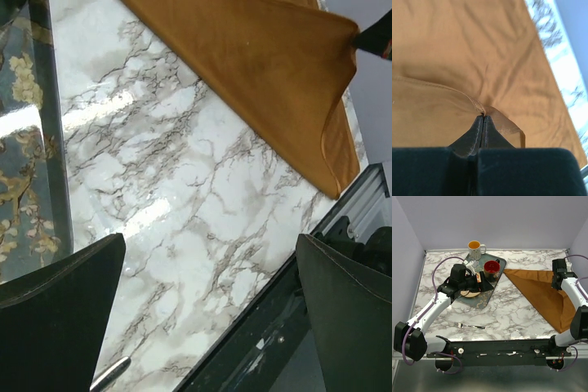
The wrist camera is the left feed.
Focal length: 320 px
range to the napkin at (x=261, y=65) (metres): 0.475
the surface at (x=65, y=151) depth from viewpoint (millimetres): 310
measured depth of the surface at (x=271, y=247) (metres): 0.487
